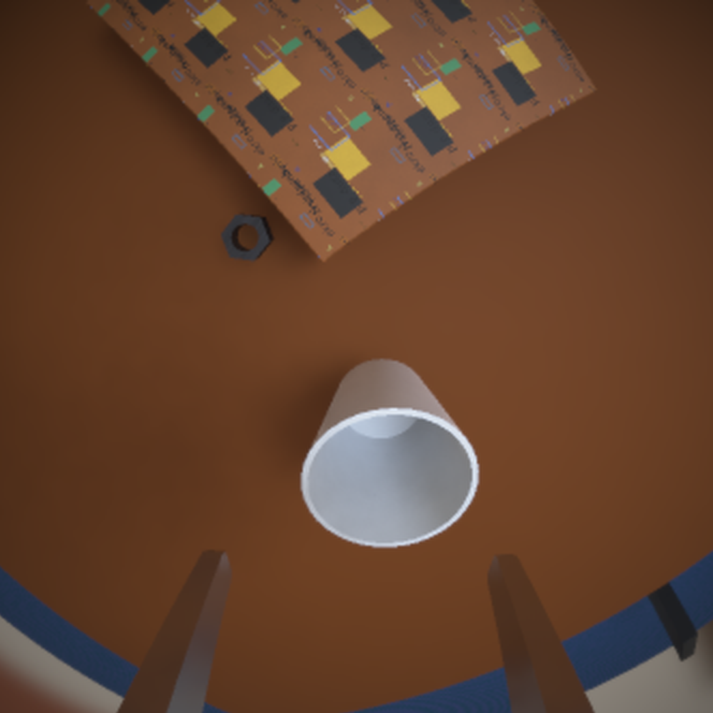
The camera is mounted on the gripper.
To line up on the box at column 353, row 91, the camera view shows the gripper should go up.
In camera coordinates, the cup has a depth of 10.4 inches.
I need to move sideways to line up with the nut, and the move is 3.0 inches left.
The vertical component of the nut's offset from the gripper axis, in the wrist image, is 3.2 inches up.
Counting only the direction the gripper points, the box is ahead of the jaw tips by 4.9 inches.
The point at column 553, row 222 lies roughly 9.0 inches from the fingertips.
Only counting the approach direction, the nut is forward of the fingertip plane by 6.3 inches.
Judging by the wrist camera, the tool tip reaches alignment with the point at column 56, row 325 by moving up.
